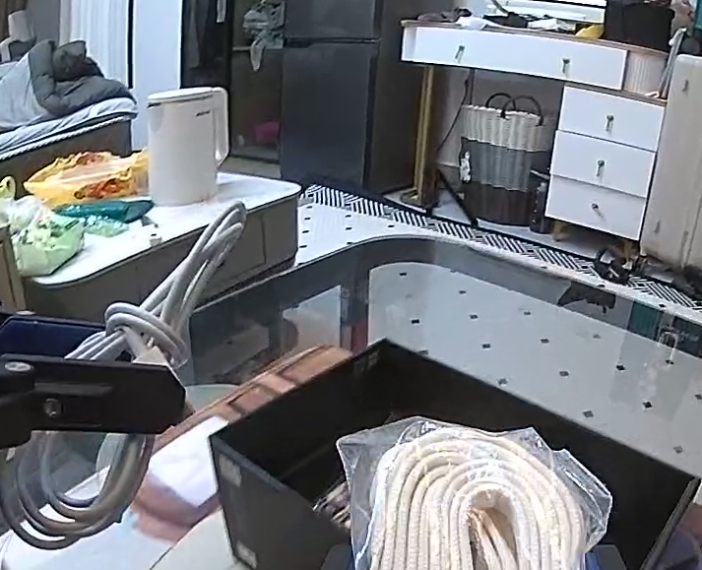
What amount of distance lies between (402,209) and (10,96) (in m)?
1.55

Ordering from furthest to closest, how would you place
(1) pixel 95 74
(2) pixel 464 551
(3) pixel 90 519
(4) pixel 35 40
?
(4) pixel 35 40, (1) pixel 95 74, (3) pixel 90 519, (2) pixel 464 551

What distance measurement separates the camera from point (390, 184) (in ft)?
8.31

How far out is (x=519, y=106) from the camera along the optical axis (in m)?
2.14

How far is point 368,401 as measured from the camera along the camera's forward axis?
321mm

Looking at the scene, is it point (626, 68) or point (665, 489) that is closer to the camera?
point (665, 489)

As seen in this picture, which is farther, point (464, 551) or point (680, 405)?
point (680, 405)

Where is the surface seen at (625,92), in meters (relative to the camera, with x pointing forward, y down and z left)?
(1.749, -0.664, -0.840)

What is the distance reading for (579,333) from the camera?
1.701 ft

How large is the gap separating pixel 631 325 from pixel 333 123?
6.849ft

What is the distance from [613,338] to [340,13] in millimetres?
2142

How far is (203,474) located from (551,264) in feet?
5.66

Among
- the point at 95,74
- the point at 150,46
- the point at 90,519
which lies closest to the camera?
the point at 90,519

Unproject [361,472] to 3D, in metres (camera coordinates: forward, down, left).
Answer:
(0.132, 0.042, -0.002)

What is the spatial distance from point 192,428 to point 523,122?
192.9cm

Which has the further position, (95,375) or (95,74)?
(95,74)

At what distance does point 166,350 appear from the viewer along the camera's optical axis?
0.18 metres

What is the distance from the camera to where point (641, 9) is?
165.7cm

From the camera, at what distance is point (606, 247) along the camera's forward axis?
195.5cm

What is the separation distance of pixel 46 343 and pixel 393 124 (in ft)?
7.69

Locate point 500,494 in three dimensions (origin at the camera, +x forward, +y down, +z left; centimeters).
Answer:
(11.9, 4.4, -3.1)

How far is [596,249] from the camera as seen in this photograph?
6.504 feet

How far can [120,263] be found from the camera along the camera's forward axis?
92.4 centimetres
